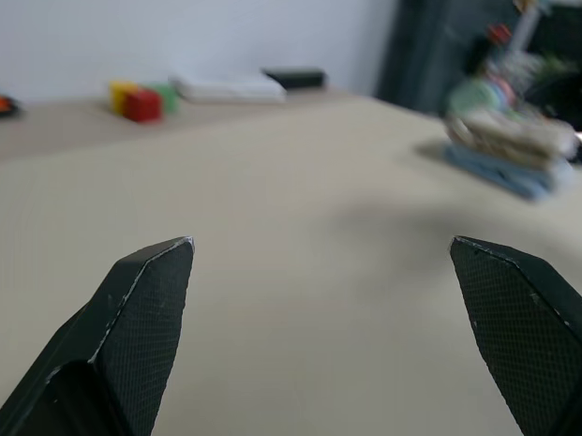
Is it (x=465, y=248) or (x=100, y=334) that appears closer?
(x=100, y=334)

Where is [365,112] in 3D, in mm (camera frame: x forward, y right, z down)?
(779, 158, -224)

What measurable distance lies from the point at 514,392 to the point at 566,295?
2.3 centimetres

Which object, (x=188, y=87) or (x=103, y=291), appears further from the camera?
(x=188, y=87)

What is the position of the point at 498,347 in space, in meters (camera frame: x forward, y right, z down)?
(0.080, 0.045, 0.028)

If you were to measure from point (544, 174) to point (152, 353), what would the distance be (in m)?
0.569

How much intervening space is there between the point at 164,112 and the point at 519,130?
1.711ft

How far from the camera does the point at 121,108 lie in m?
0.541

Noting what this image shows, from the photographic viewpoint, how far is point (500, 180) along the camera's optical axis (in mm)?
530

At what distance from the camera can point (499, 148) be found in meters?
0.527

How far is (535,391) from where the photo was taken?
0.068 meters

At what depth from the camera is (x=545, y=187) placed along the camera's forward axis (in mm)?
498

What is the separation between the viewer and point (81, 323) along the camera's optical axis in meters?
0.060

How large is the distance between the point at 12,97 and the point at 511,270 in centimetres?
65.4

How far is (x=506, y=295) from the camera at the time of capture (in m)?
0.077

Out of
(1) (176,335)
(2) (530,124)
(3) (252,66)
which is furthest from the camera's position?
(3) (252,66)

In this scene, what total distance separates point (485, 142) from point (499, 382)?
53.9cm

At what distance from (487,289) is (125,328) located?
7.7cm

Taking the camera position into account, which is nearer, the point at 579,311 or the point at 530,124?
the point at 579,311

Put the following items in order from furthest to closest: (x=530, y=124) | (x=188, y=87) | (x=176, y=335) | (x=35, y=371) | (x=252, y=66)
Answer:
(x=252, y=66) → (x=188, y=87) → (x=530, y=124) → (x=176, y=335) → (x=35, y=371)

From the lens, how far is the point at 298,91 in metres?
0.842

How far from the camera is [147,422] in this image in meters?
0.070

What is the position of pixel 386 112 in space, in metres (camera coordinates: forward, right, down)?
(0.801, 0.207, -0.230)
